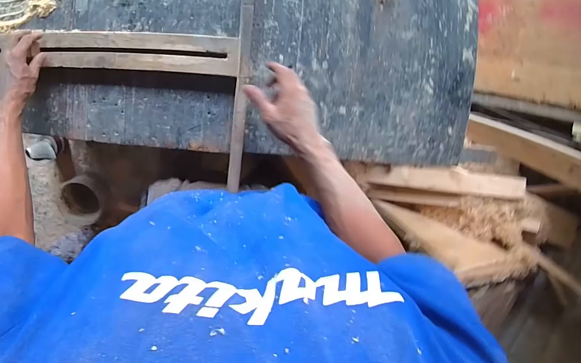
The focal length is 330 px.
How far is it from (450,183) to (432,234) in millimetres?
245

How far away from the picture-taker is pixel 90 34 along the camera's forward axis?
1.559 feet

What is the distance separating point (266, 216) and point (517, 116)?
1.304 meters

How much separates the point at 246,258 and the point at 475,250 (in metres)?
1.126

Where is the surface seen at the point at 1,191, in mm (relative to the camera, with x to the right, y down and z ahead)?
(-365, 28, 312)

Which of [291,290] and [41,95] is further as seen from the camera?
[41,95]

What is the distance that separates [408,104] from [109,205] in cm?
121.3

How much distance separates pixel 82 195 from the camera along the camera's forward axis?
118.6 centimetres

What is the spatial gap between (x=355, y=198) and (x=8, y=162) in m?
0.496

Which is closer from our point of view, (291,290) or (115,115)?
(291,290)

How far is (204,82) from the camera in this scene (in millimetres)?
579

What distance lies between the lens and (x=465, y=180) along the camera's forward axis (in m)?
1.307

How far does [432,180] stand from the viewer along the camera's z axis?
54.96 inches

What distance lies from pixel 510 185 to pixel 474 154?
50.0cm

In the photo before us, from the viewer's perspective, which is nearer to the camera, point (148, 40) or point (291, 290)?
point (291, 290)

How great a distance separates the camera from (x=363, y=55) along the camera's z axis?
63.9cm

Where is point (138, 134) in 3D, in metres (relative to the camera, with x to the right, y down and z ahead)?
(-0.286, -0.087, 0.580)

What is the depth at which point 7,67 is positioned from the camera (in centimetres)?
36.3

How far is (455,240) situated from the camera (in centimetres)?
121.3

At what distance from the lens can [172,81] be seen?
0.560 meters

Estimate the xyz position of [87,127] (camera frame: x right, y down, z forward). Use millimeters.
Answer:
(-385, -97, 546)
